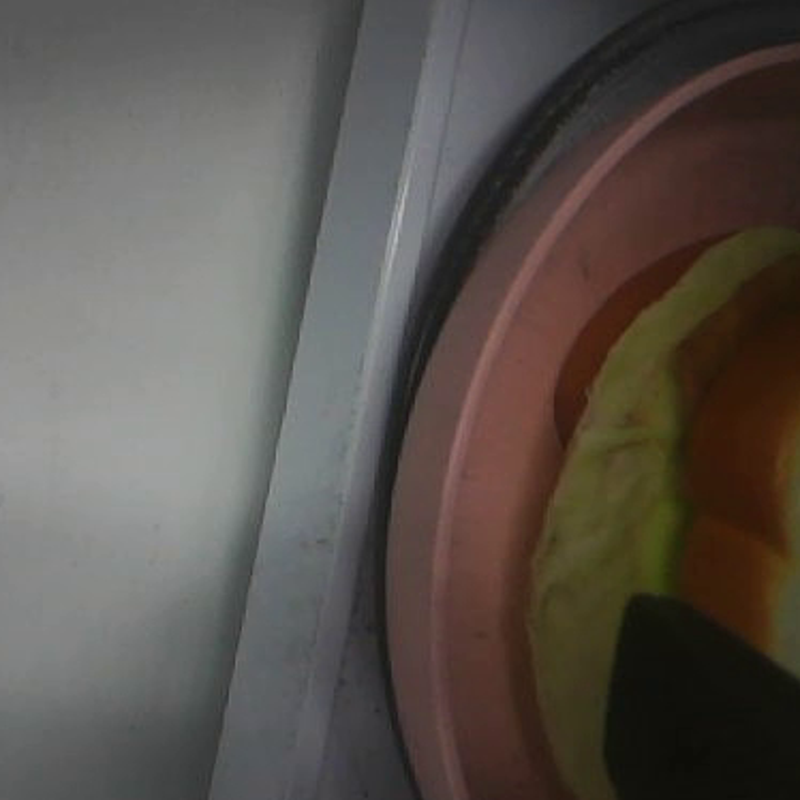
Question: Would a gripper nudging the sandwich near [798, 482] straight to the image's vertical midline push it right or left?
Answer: Left

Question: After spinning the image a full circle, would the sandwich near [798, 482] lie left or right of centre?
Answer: Right

